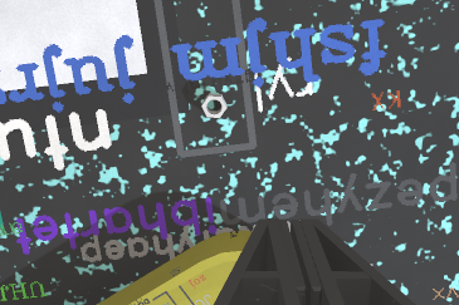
**Question:** Determine the axial distance between the fingertips and the nut. (in m)
**Answer:** Something like 0.141 metres.

**Question:** left/right distance from the fingertips to the nut
(in m)
**Answer:** Close to 0.015 metres left.

